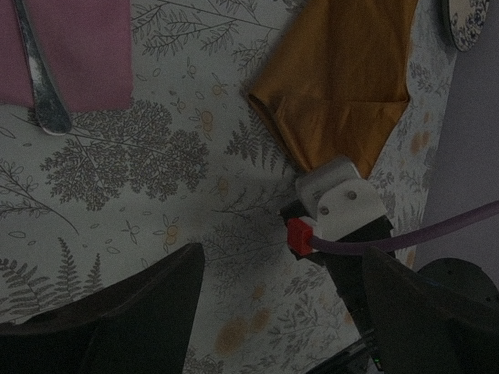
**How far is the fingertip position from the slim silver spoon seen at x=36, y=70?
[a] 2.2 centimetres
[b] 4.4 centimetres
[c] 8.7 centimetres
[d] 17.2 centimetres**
[d]

